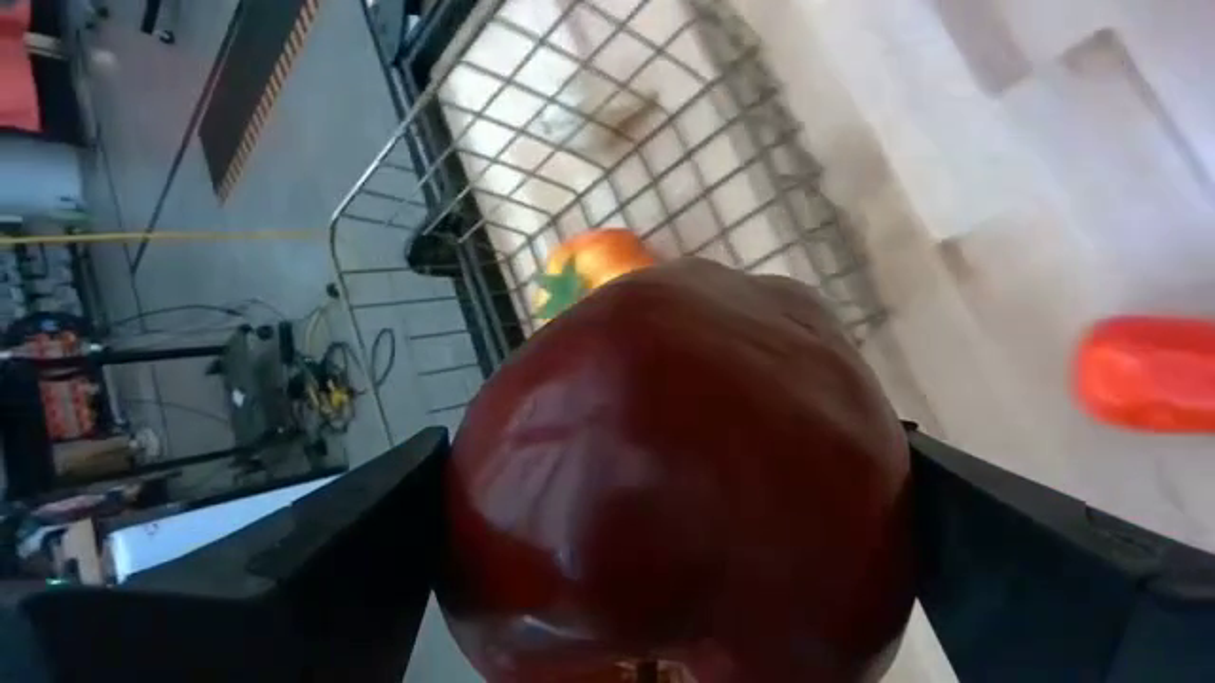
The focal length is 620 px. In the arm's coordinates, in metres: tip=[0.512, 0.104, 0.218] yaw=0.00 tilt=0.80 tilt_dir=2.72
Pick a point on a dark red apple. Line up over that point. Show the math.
Dark red apple: pixel (676, 456)
Spot straight below the gripper: (669, 454)
Gap right in the picture ≈ 0.022 m
Gap up in the picture ≈ 0.007 m
Picture right, in the arm's axes = (cos(yaw), sin(yaw)) = (cos(0.00), sin(0.00)) = (1.000, 0.000)
Picture up, in the arm's axes = (-sin(yaw), cos(yaw)) = (0.000, 1.000)
Move = gap right × picture right + gap up × picture up = 0.022 × (1.000, 0.000) + 0.007 × (0.000, 1.000) = (0.022, 0.007) m
New position = tip + move = (0.512, 0.104) + (0.022, 0.007) = (0.534, 0.111) m
Distance to move = √(0.022² + 0.007²) = 0.023 m
Lined up to begin with (within 0.02 m)? 0.023 ≥ 0.02, so no
